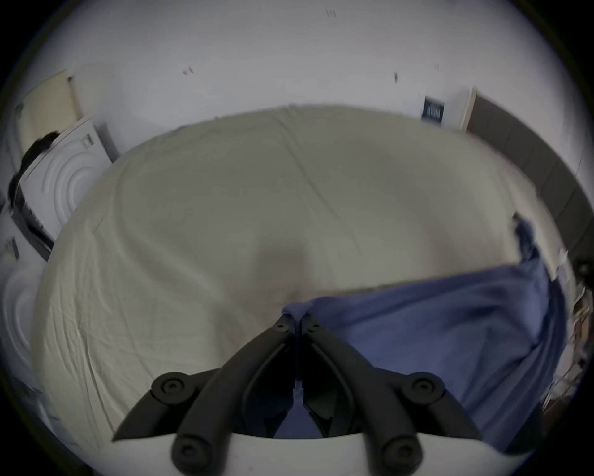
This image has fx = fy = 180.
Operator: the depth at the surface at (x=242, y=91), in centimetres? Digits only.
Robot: 57.6
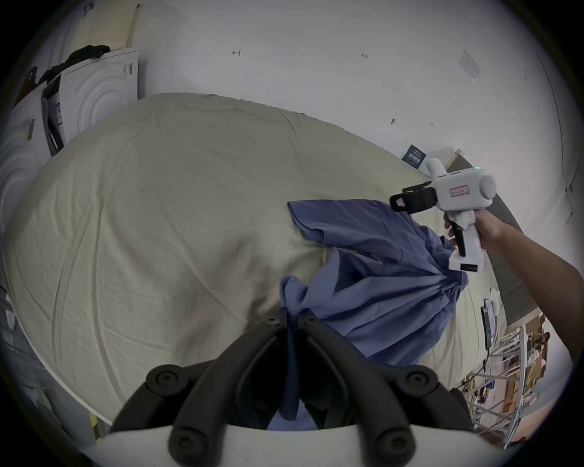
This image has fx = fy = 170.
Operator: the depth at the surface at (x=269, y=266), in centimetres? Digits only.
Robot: 20.6
